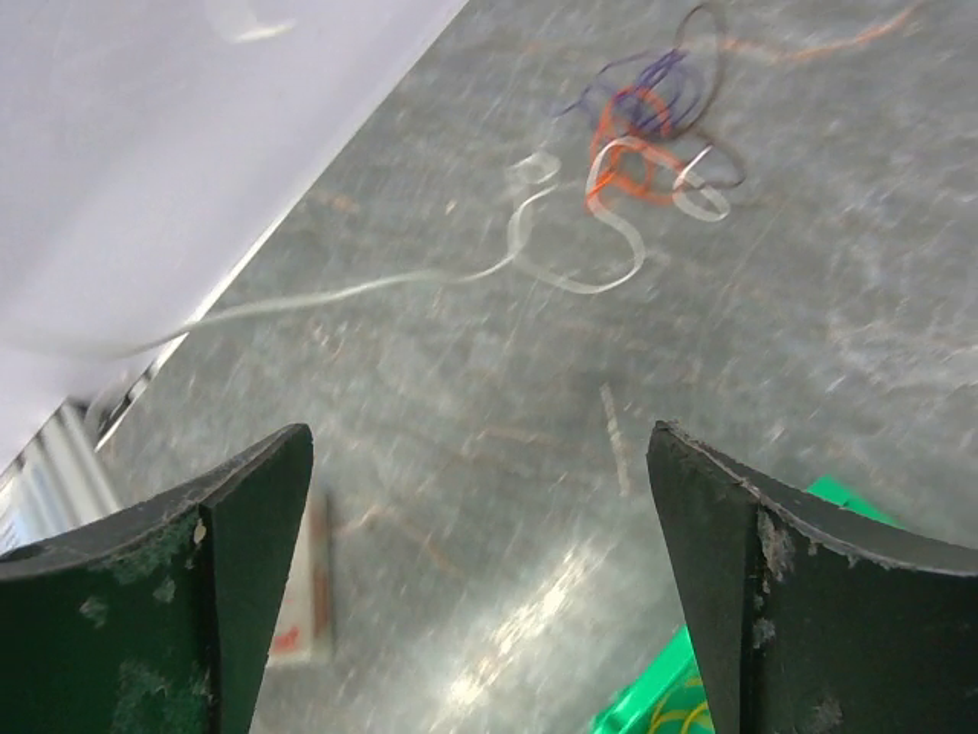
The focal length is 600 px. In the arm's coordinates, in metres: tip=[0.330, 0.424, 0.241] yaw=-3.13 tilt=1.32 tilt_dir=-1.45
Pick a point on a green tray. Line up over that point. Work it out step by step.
Green tray: pixel (667, 688)
Spot straight below the gripper: (631, 547)
Gap right in the picture ≈ 0.020 m
Gap up in the picture ≈ -0.066 m
Picture right, in the arm's axes = (cos(yaw), sin(yaw)) = (cos(-3.13), sin(-3.13)) = (-1.000, -0.012)
Picture up, in the arm's axes = (-sin(yaw), cos(yaw)) = (0.012, -1.000)
Move = gap right × picture right + gap up × picture up = 0.020 × (-1.000, -0.012) + (-0.066) × (0.012, -1.000) = (-0.021, 0.066) m
Goal = tip + move = (0.330, 0.424) + (-0.021, 0.066) = (0.309, 0.490) m
Length of the move = √((-0.021)² + 0.066²) = 0.069 m
Lined up before moving (within 0.02 m)? 0.069 ≥ 0.02, so no
